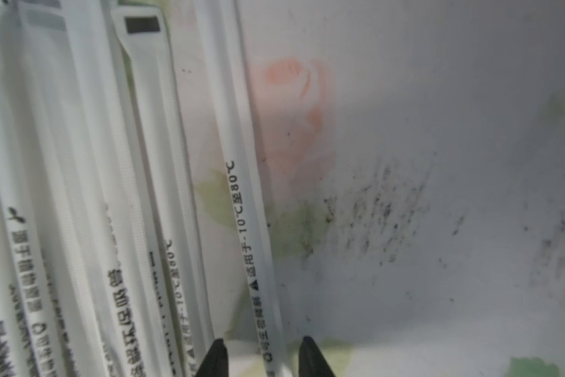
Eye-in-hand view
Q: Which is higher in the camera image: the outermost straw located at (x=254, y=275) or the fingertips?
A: The outermost straw located at (x=254, y=275).
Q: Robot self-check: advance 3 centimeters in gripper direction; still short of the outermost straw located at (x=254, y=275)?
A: No.
